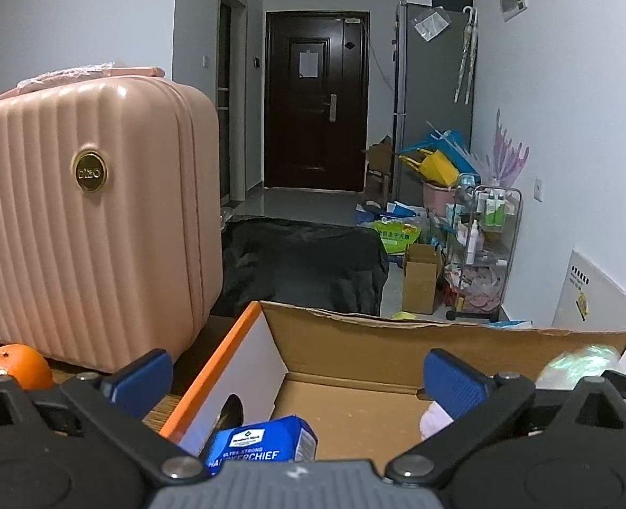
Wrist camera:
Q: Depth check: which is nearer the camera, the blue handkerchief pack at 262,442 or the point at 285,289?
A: The blue handkerchief pack at 262,442
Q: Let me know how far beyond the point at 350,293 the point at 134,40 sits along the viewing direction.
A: 42.3 inches
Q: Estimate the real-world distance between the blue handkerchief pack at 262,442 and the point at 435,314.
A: 74.2 inches
